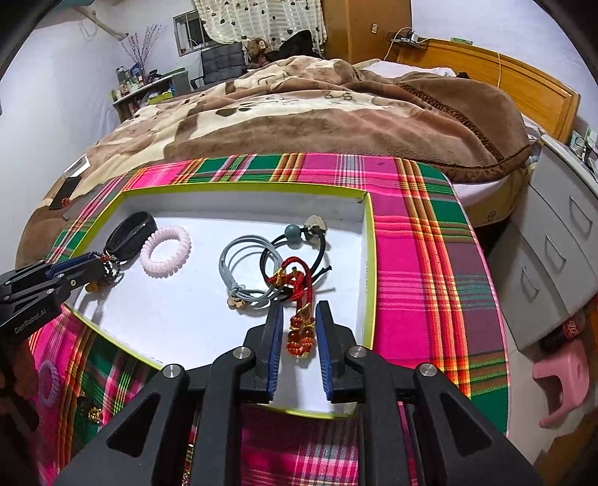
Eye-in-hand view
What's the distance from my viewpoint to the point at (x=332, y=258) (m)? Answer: 0.17 m
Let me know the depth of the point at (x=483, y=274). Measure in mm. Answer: 144 mm
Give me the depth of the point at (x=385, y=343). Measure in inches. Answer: 5 in
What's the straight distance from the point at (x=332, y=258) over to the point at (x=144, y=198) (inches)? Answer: 9 in
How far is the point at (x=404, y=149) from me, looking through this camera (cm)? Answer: 39 cm
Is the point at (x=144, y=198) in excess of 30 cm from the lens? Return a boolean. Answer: False
